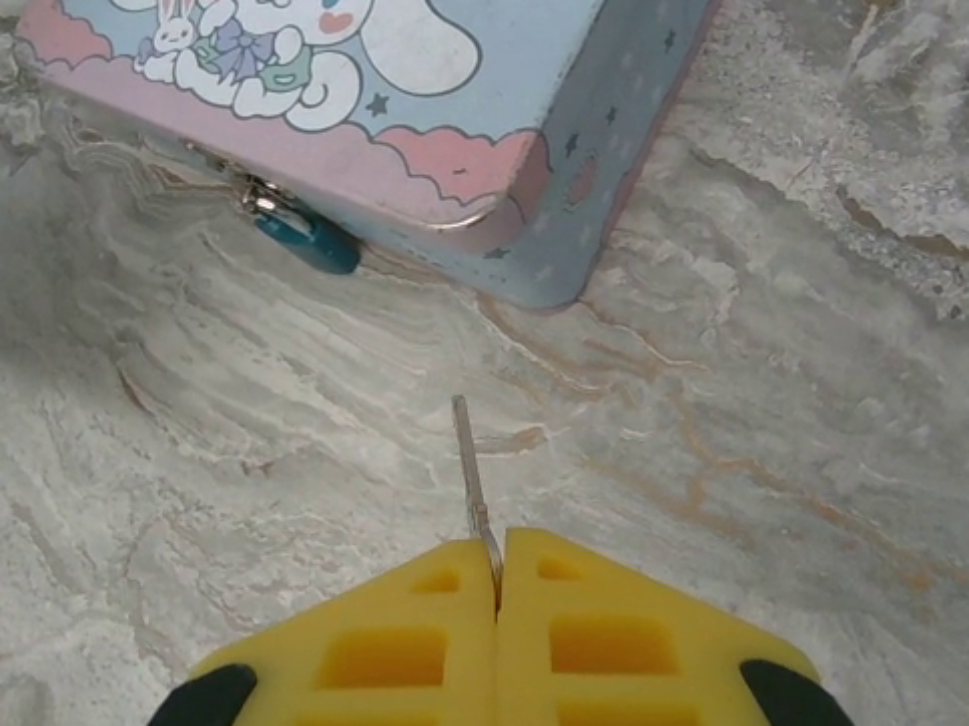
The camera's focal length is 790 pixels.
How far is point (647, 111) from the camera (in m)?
0.214
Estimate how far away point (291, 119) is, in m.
0.181
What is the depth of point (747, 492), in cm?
19.2
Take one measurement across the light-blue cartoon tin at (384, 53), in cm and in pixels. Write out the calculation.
Physical span ≈ 18.8 cm
Endpoints: (31, 53), (691, 53)
Span in the image = 691 - 31 = 660 px
